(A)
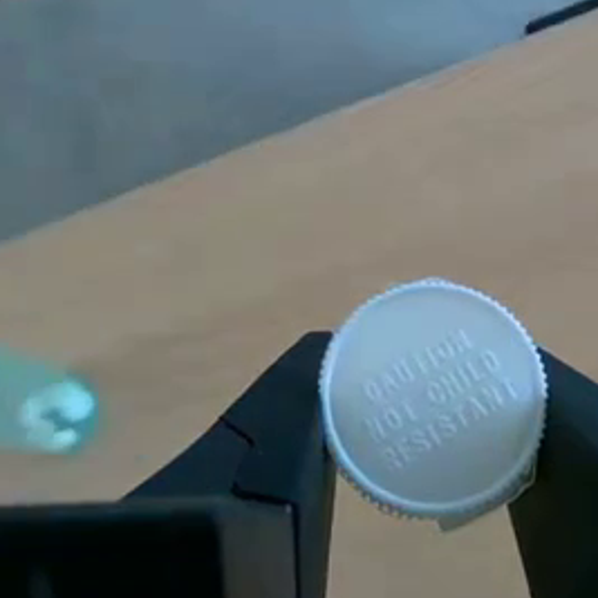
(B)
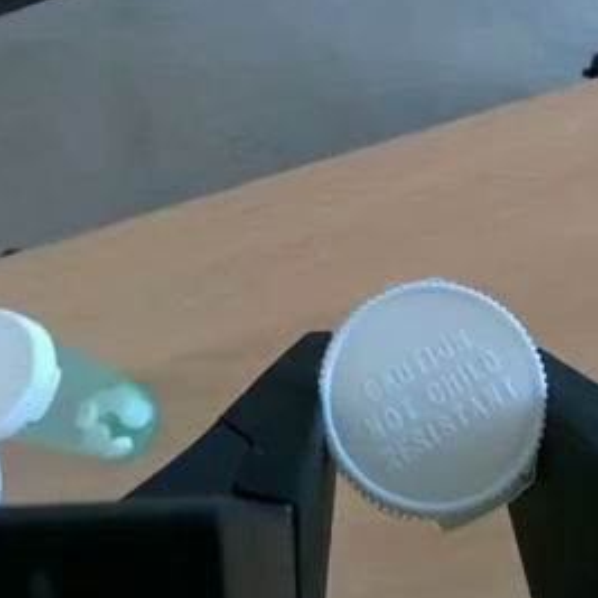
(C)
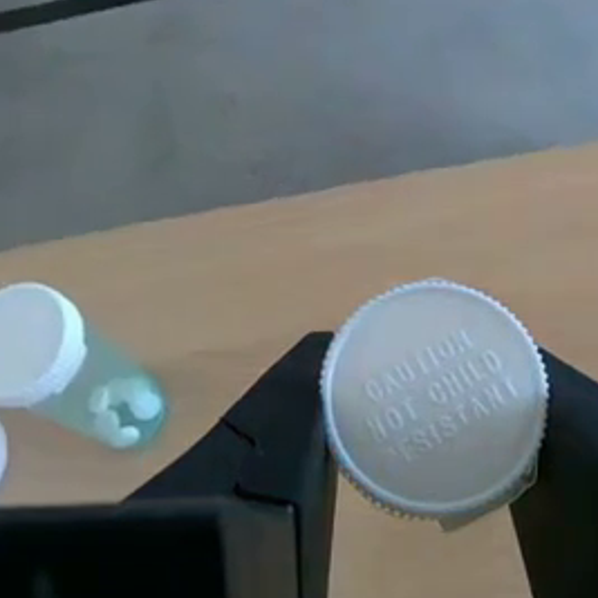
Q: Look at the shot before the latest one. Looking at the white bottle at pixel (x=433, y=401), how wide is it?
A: 2.6 centimeters or so.
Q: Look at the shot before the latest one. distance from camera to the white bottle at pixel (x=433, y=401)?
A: Maybe 8.4 centimeters.
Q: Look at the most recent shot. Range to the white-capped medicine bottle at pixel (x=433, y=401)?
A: The depth is 8.4 centimeters.
